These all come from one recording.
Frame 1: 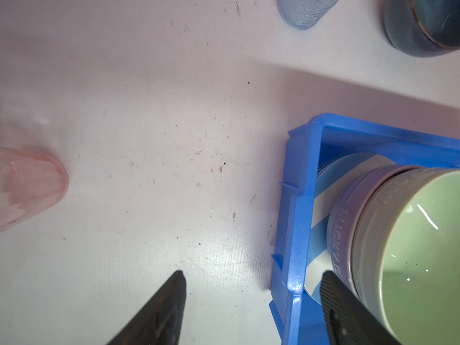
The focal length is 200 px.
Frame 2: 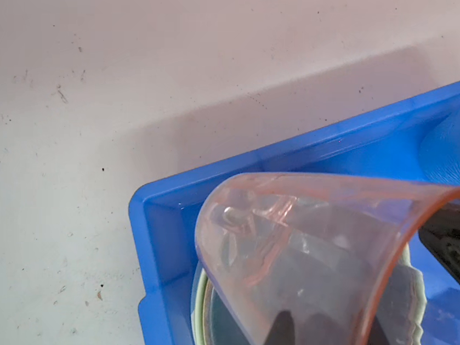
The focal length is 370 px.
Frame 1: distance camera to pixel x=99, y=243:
26.4 cm
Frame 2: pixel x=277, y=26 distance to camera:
43.2 cm
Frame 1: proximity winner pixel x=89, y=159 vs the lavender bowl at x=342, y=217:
The lavender bowl at x=342, y=217
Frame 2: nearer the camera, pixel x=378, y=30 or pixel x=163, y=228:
Pixel x=163, y=228
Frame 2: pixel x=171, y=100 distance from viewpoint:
43.5 cm
